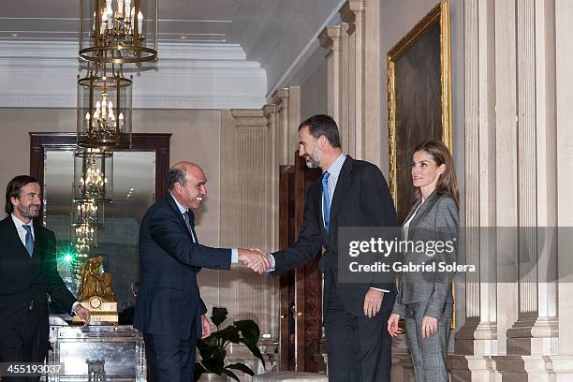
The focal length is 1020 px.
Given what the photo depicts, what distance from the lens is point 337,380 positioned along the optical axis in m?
4.77

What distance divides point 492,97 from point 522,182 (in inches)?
29.0

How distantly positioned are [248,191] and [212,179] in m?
0.48

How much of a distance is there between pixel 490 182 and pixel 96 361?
4.87m

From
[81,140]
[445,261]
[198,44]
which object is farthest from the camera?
[198,44]

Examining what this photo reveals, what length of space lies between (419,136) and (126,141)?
10.7 feet

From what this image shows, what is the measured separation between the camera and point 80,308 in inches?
254

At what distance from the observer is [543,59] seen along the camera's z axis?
15.1 ft

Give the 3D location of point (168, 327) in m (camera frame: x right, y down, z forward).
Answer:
(-0.63, 0.72, 5.41)

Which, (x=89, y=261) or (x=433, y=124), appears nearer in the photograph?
(x=433, y=124)

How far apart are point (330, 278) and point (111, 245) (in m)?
7.51

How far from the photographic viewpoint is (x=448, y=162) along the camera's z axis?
4.71 m

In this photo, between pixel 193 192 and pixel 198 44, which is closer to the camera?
pixel 193 192

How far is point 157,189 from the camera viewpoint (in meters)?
12.3

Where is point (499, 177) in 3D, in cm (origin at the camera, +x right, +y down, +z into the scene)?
(107, -7, 513)

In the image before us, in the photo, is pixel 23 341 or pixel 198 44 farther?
pixel 198 44

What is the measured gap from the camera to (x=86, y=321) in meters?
6.27

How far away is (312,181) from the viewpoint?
1036cm

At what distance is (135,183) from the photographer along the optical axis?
484 inches

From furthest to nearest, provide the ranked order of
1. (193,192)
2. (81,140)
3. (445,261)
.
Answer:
1. (81,140)
2. (193,192)
3. (445,261)

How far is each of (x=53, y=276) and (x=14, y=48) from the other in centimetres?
625

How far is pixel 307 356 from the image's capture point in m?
10.4

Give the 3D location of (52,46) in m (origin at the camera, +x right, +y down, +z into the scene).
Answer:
(-2.75, -1.70, 12.01)
